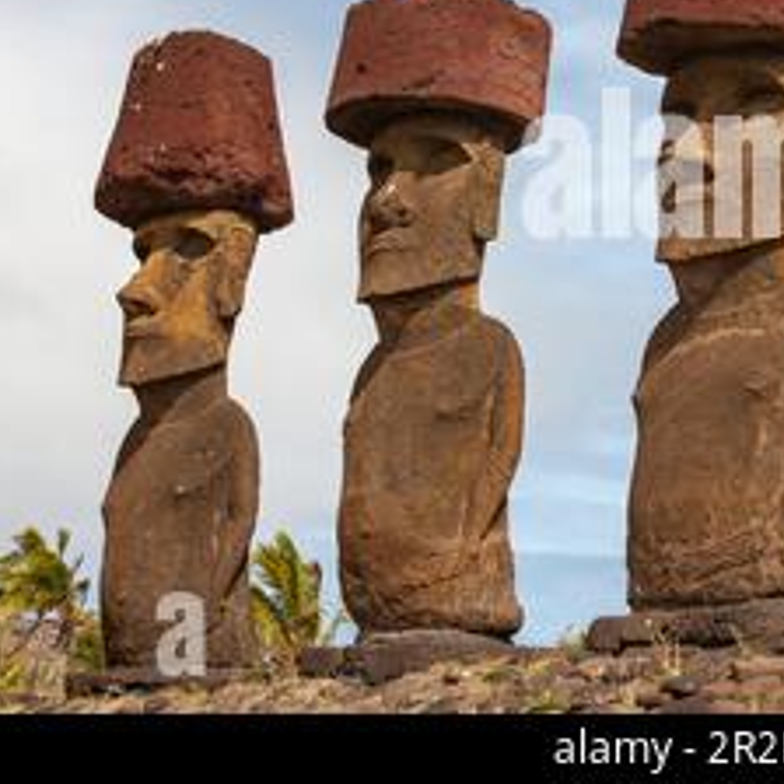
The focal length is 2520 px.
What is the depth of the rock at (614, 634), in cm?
1137.5
